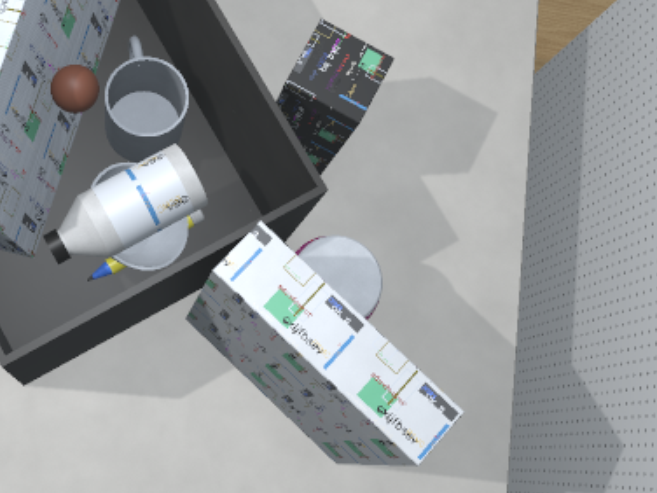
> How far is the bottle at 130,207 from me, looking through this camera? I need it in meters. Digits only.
0.896
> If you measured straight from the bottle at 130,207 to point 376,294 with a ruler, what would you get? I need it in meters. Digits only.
0.233
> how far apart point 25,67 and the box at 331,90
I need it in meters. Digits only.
0.264
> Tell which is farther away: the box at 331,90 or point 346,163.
point 346,163
